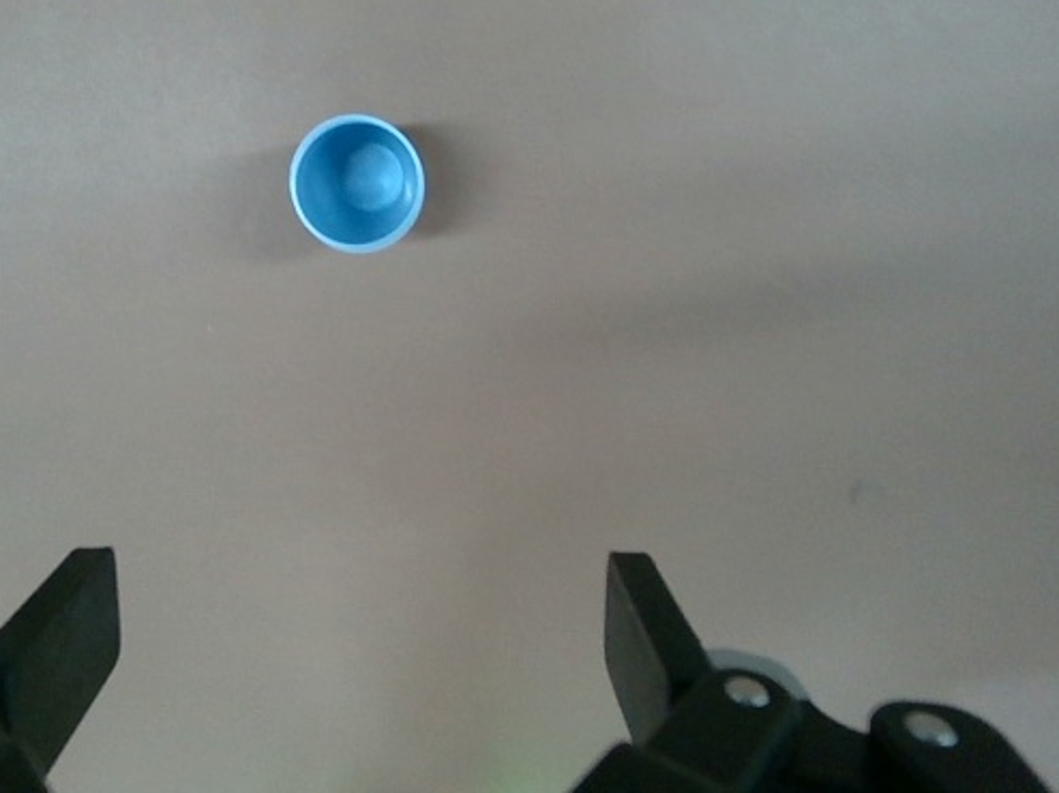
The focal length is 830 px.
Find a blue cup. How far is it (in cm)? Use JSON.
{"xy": [356, 176], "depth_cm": 58.3}
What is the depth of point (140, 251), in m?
0.596
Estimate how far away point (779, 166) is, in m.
0.582
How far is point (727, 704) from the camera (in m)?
0.102
